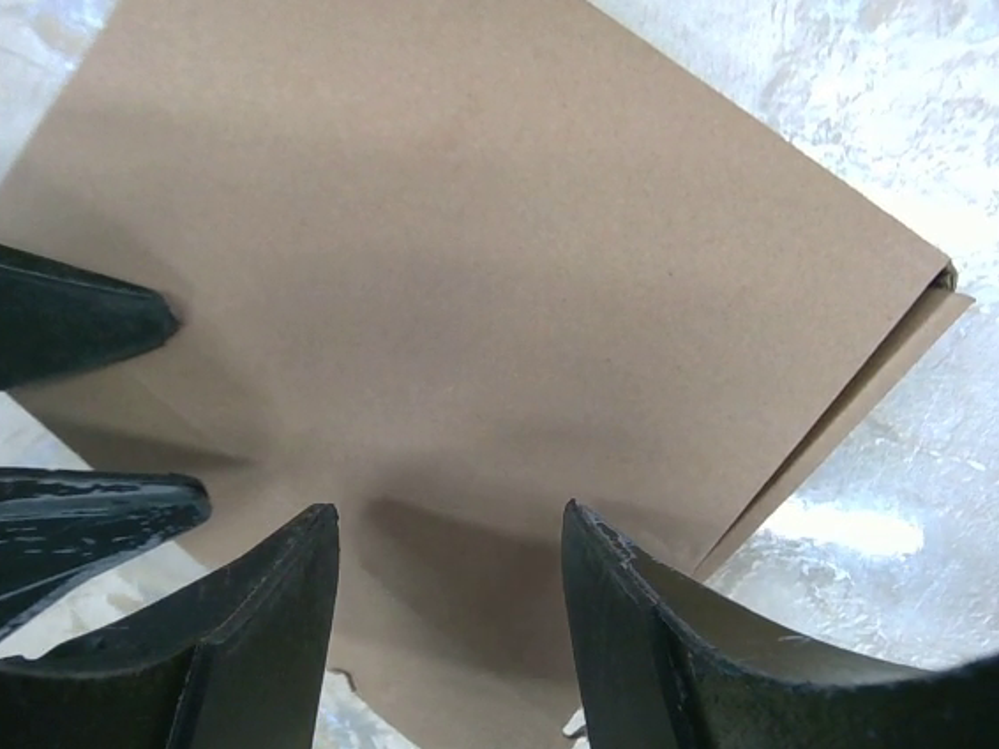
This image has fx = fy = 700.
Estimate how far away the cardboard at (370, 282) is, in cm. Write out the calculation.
Real size ≈ 19.2 cm
Edges: (77, 73), (725, 536)
Apparent size = sqrt((725 - 77)^2 + (536 - 73)^2) = 796 px
Distance = focal length * real size / apparent size = 700 * 19.2 / 796 = 16.9 cm
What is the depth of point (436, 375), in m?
0.161
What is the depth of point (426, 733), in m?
0.166
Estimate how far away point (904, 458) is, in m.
0.180
